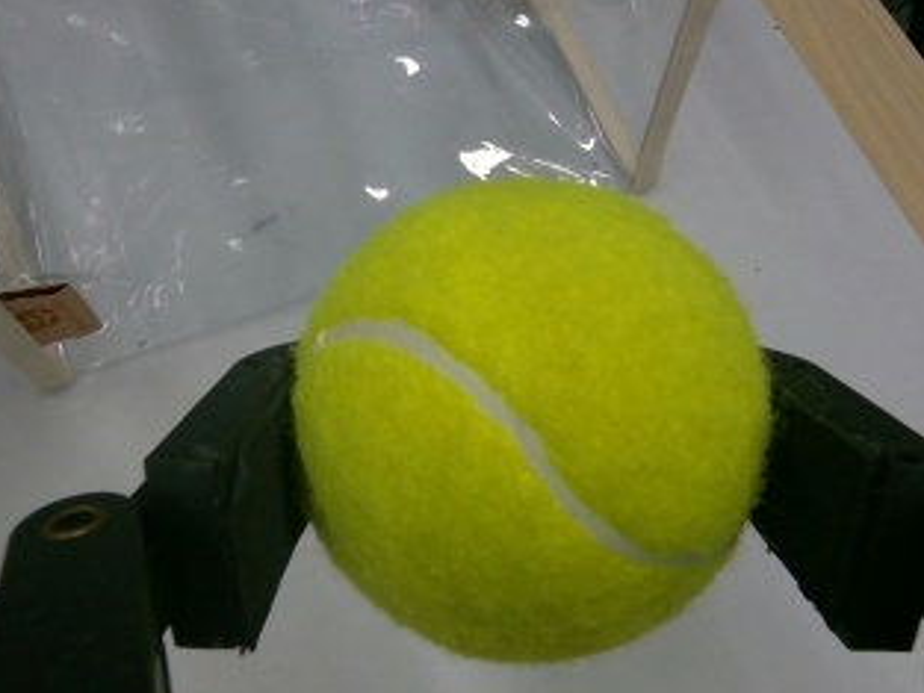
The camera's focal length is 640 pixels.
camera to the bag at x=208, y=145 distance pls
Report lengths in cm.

26.0 centimetres

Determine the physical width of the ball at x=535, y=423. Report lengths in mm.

57 millimetres

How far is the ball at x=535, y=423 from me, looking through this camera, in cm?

6.4 centimetres

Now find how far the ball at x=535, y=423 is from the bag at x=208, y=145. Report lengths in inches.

9.6 inches

